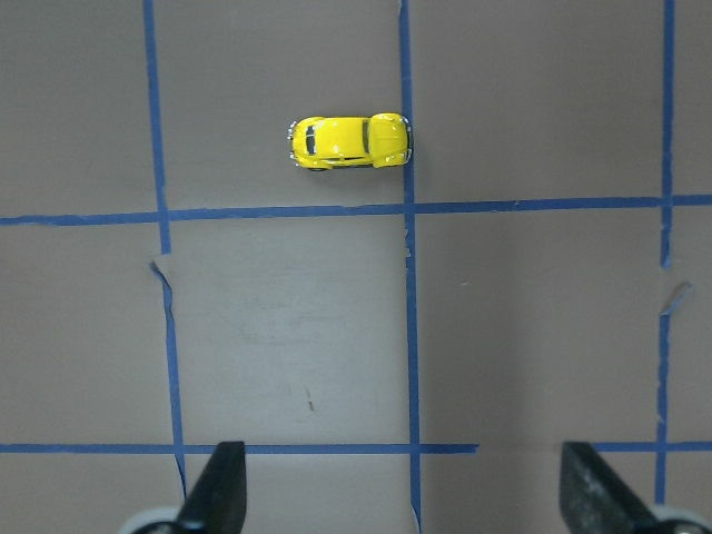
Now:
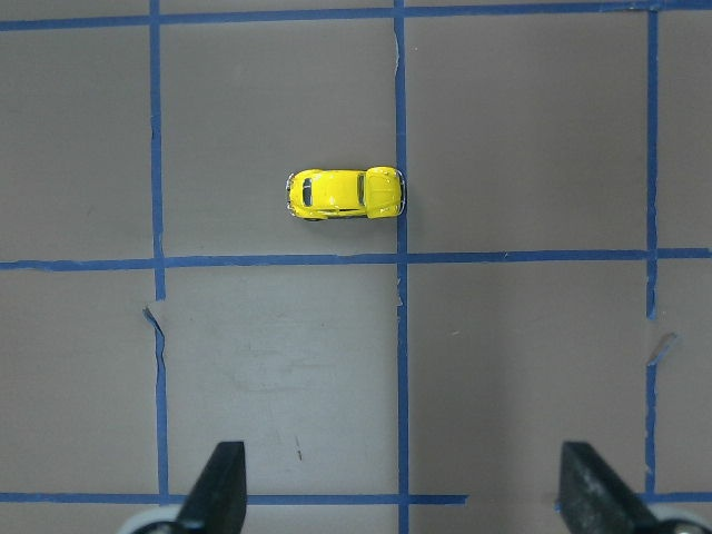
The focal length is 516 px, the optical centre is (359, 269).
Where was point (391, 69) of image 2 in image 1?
[396, 7]
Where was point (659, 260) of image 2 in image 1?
[674, 208]
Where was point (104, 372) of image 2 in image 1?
[113, 327]
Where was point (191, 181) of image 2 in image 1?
[192, 132]
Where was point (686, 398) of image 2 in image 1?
[701, 347]
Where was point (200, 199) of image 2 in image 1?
[202, 151]
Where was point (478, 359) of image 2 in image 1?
[488, 310]
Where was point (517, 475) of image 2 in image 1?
[527, 424]
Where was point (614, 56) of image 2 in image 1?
out of view
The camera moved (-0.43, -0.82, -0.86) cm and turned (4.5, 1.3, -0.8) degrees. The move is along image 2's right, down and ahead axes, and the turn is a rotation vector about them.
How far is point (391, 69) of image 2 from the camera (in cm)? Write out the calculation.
Same point in image 1: (396, 7)
Lens distortion: small
With the camera's turn undone = (396, 7) rotated by (-4.5, -1.3, 0.8) degrees = (386, 57)
Parallax in y = 57 - 69 = -12 px
Pixels from centre = 57 - 269 = -212 px
Depth = (focal length · move down - pixels from centre · move ahead) / parallax = (516 · (-0.82) - (-212) · (-0.86)) / (-12) = (-423.12 - 182.32) / (-12) = -605.44 / (-12) = 50.5 cm
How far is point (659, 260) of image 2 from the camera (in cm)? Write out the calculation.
Same point in image 1: (674, 208)
Lens distortion: small
With the camera's turn undone = (674, 208) rotated by (-4.5, -1.3, 0.8) degrees = (657, 254)
Parallax in y = 254 - 260 = -6 px, too small to triangulate
Depth ≈ 49.8 cm
